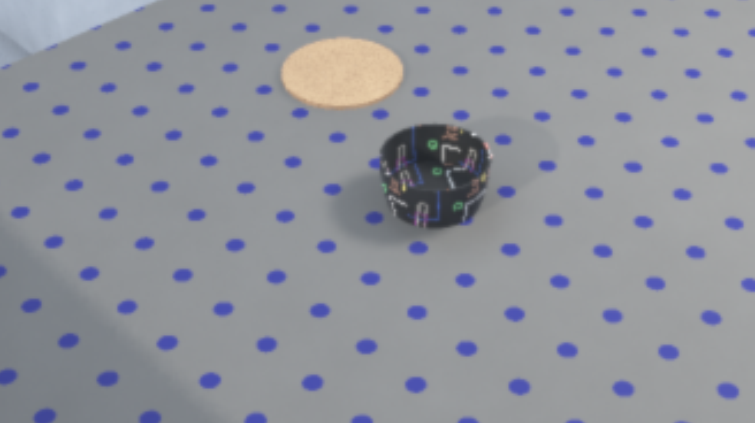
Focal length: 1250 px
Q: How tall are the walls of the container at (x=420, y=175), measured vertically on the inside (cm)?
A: ~2.9 cm.
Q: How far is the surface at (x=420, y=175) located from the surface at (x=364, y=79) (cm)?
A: ~13.0 cm.
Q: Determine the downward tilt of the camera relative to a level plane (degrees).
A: ~40°.
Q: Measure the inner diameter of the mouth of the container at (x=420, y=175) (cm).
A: ~7.2 cm.
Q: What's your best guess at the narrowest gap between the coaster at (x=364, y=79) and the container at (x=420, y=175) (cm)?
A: ~8.4 cm.
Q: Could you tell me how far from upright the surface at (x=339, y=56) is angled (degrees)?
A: ~90°.
